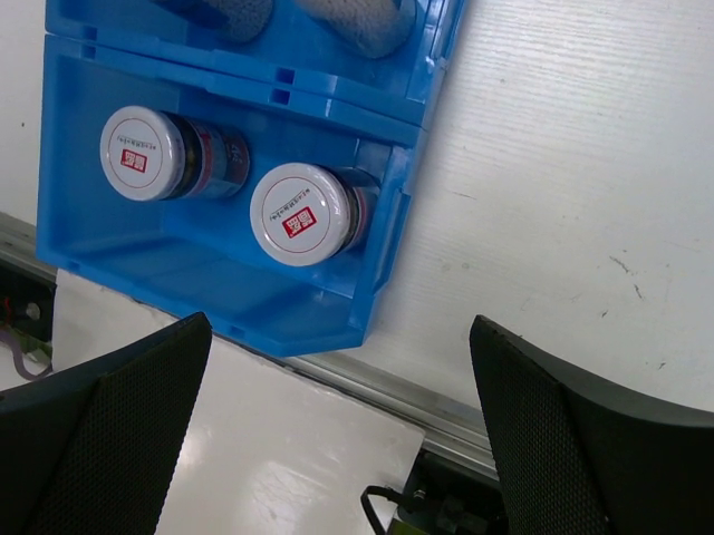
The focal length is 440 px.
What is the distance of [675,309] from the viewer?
28.8 cm

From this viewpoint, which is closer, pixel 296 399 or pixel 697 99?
pixel 697 99

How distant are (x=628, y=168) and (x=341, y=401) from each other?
0.278 metres

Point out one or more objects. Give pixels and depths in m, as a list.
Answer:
- metal rail (446, 418): 0.357 m

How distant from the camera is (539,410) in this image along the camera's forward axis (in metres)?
0.092

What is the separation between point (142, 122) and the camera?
0.278 metres

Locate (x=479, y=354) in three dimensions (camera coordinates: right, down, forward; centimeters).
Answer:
(3.8, 2.5, 13.7)

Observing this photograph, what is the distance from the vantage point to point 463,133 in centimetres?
31.0

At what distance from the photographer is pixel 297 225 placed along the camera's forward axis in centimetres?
25.8

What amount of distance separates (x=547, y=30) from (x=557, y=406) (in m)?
0.284

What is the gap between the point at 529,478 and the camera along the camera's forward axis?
98mm

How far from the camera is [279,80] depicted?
0.757ft

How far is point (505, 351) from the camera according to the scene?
0.371 ft

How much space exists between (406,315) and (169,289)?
178mm

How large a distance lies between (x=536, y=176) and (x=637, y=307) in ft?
0.370

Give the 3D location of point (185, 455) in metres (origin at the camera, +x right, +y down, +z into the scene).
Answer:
(-0.178, 0.188, 0.449)

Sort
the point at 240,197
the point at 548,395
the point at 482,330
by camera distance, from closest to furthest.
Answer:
the point at 548,395, the point at 482,330, the point at 240,197
